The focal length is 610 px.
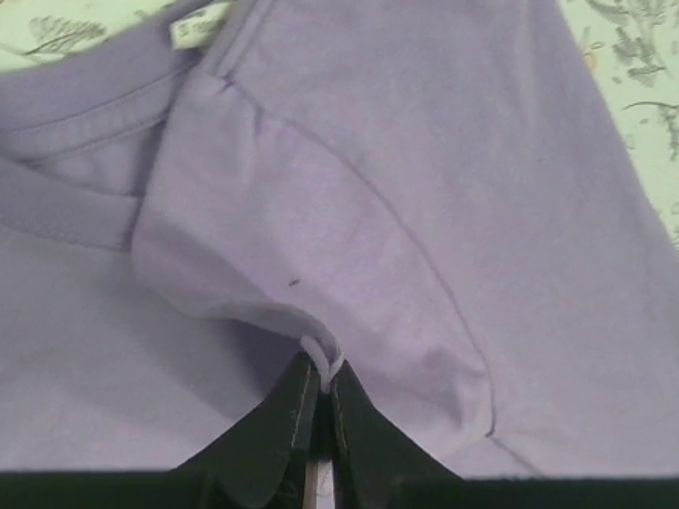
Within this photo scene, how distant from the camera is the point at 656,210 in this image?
314 millimetres

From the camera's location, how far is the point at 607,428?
1.151 ft

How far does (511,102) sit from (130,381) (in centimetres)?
17.8

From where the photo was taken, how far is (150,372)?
209 millimetres

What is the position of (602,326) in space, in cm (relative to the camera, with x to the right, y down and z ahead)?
(13.9, 3.8, 31.9)

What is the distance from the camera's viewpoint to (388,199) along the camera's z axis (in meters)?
0.23

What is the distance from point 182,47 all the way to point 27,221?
0.226 feet

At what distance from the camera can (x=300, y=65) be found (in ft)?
0.64

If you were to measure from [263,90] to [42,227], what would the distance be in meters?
0.08

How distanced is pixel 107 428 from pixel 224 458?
0.15m

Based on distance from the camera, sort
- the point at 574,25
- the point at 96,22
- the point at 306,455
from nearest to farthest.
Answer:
the point at 306,455, the point at 96,22, the point at 574,25

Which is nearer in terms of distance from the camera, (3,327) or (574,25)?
(3,327)

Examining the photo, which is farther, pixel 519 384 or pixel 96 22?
pixel 519 384

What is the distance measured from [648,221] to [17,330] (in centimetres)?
28.9

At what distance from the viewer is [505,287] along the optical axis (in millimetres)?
277

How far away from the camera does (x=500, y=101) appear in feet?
0.79

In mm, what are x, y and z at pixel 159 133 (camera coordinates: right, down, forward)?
(-55, -37, 188)

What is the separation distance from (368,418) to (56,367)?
13.7 centimetres

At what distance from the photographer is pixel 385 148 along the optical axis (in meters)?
0.23

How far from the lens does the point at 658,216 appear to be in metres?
0.31

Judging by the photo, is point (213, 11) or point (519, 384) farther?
point (519, 384)

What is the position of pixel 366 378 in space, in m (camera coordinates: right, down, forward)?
(0.012, 0.053, 0.257)

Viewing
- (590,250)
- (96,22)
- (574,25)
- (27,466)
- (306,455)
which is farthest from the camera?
(590,250)
